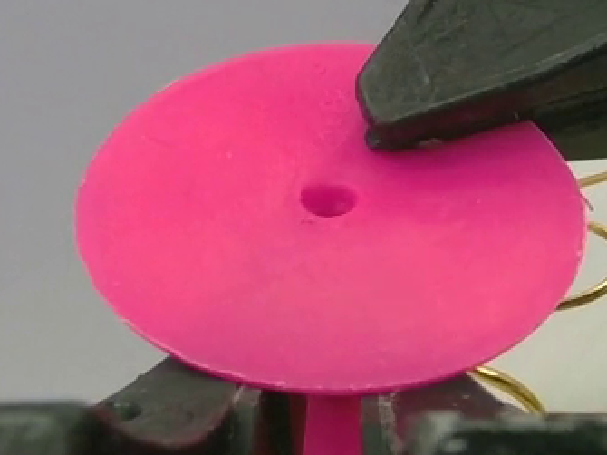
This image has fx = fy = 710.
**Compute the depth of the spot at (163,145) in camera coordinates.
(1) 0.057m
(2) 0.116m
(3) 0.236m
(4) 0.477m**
(2) 0.116m

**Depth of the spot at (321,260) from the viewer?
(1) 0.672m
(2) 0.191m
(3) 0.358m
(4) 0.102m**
(4) 0.102m

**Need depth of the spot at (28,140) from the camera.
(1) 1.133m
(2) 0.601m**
(2) 0.601m

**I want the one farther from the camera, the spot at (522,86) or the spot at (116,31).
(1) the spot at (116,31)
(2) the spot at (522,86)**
(1) the spot at (116,31)

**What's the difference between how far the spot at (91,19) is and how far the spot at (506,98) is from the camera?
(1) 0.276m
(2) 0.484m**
(2) 0.484m

